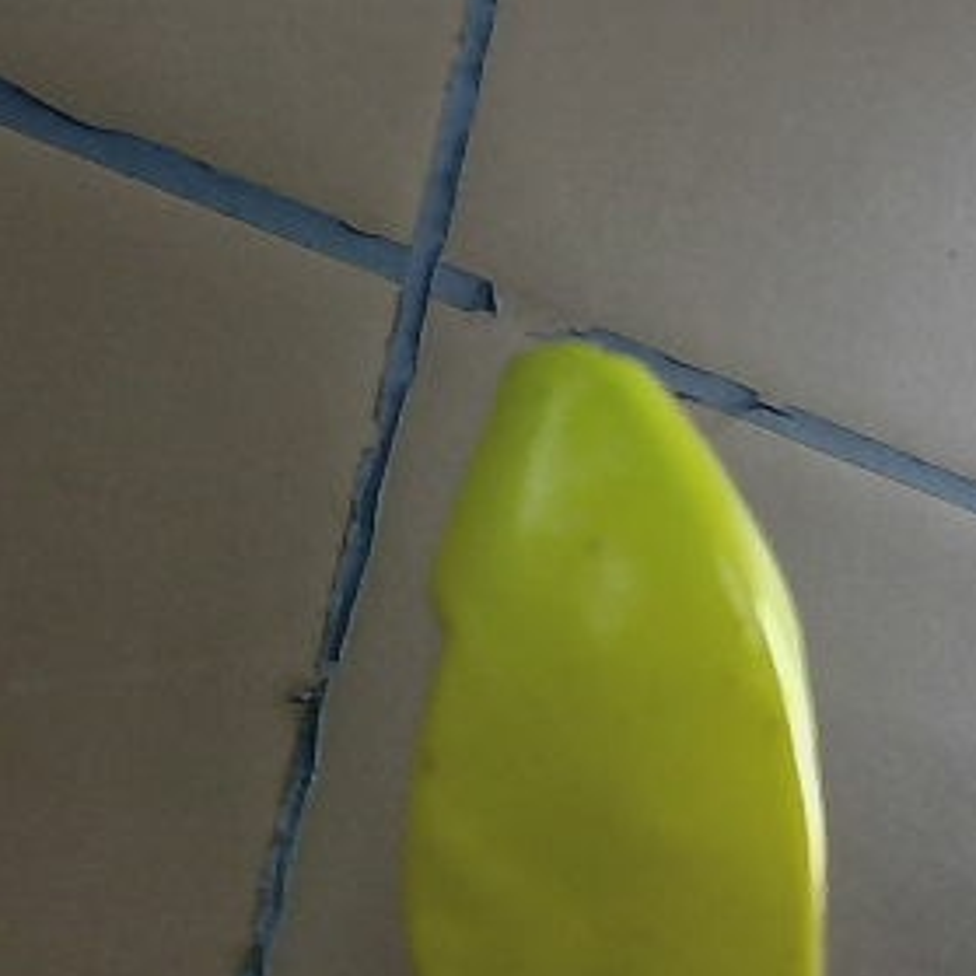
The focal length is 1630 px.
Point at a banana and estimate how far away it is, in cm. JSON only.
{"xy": [617, 792], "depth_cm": 14.1}
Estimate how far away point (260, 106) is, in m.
0.396
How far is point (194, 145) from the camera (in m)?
0.386
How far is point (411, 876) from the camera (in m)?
0.147
